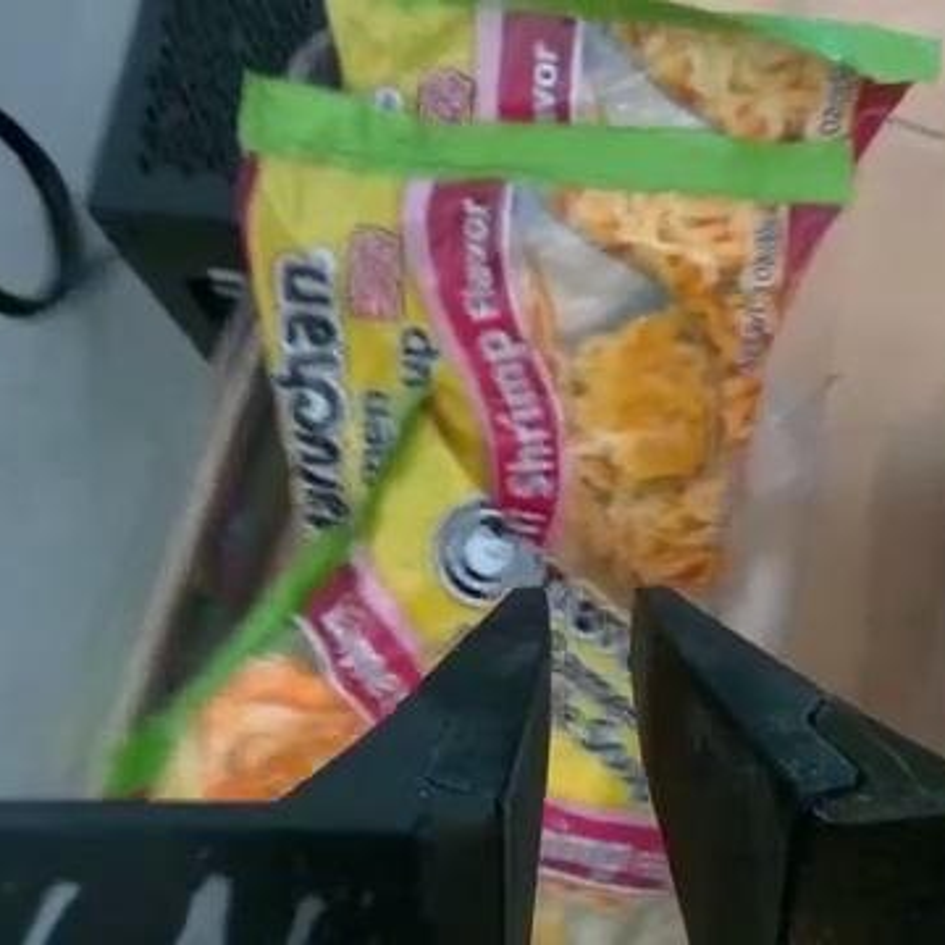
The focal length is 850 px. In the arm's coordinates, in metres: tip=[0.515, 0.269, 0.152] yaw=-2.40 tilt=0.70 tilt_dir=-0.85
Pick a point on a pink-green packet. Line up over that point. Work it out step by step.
Pink-green packet: pixel (586, 618)
Spot straight below the gripper: (570, 697)
Offset right in the image ≈ 0.004 m
Offset up in the image ≈ 0.016 m
Image right, in the arm's axes = (cos(yaw), sin(yaw)) = (cos(-2.40), sin(-2.40)) = (-0.737, -0.675)
Image up, in the arm's axes = (-sin(yaw), cos(yaw)) = (0.675, -0.737)
Move = offset right · image right + offset up · image up = 0.004 · (-0.737, -0.675) + 0.016 · (0.675, -0.737) = (0.008, -0.014) m
Goal = tip + move = (0.515, 0.269) + (0.008, -0.014) = (0.523, 0.255) m
Length of the move = √(0.008² + (-0.014)²) = 0.016 m
Lined up before moving (within 0.02 m)? 0.016 < 0.02, so yes
